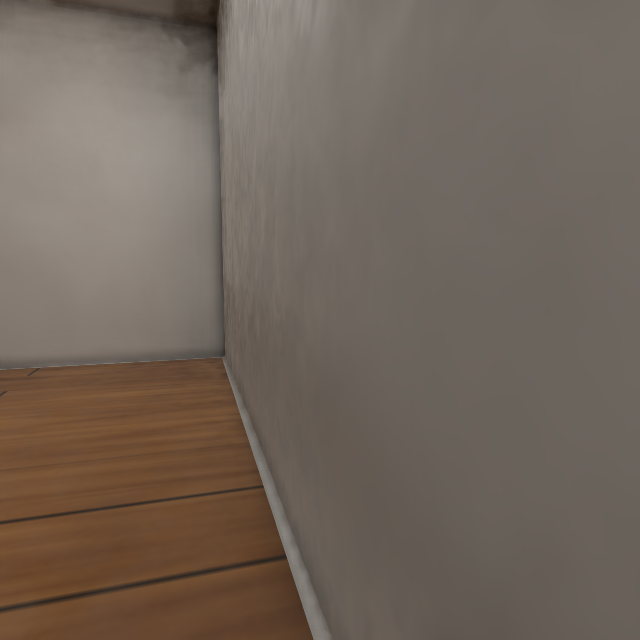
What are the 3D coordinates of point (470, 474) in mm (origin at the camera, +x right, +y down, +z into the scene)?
(48, 49, 140)

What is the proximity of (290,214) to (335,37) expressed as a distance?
14.9cm

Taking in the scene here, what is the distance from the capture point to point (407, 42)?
17.0 centimetres

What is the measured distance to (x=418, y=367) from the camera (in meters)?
0.171

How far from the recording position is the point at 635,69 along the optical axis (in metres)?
0.085

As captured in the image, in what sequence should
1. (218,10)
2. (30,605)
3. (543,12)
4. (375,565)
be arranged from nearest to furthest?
(543,12), (375,565), (30,605), (218,10)

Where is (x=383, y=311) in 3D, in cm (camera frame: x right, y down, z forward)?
(2.9, -0.4, 20.0)

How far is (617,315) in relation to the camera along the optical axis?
9.0 centimetres

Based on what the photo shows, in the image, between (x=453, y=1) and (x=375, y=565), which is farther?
(x=375, y=565)

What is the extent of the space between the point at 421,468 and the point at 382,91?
16.0 cm

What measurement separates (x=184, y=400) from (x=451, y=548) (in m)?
0.750

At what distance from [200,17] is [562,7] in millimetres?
1227

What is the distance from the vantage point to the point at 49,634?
310mm

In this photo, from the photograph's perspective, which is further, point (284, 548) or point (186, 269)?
point (186, 269)

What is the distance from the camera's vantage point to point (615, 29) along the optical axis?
8.8 centimetres

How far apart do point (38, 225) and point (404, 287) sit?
1.151 meters

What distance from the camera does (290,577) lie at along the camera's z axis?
0.367 meters

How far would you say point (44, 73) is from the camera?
102.4 cm

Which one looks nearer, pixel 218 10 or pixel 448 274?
pixel 448 274

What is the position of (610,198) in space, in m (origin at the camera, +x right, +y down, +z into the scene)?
(0.060, -0.025, 0.091)

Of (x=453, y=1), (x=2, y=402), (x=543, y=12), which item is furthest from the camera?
(x=2, y=402)

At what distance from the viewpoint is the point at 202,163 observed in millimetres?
1145

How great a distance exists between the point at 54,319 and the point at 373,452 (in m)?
1.115
